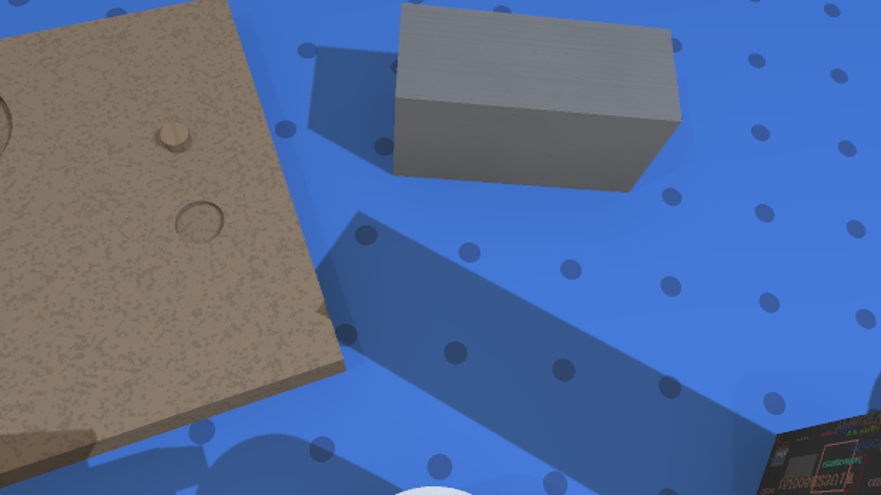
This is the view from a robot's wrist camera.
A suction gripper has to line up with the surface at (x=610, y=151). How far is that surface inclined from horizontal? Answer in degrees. About 90 degrees
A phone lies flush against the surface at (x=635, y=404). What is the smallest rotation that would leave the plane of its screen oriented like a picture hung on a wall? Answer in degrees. About 90 degrees
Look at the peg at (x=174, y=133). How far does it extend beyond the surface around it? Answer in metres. About 0.006 metres
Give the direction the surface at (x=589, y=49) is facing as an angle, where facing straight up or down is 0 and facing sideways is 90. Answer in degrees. About 0 degrees
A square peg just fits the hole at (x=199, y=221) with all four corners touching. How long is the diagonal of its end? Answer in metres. About 0.018 metres
